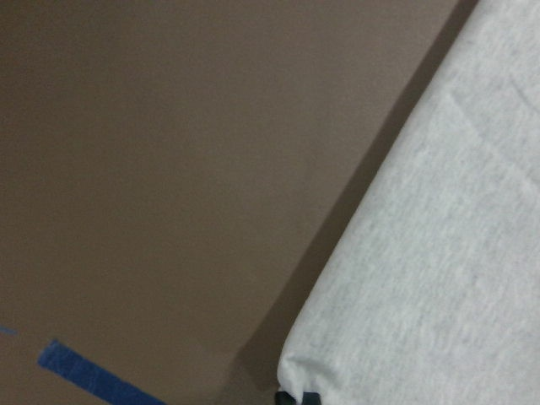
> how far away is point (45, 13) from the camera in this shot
14.5 centimeters
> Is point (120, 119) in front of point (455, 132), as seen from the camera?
yep
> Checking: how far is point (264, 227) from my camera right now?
17.8 centimeters
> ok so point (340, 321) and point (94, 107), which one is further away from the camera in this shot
point (340, 321)
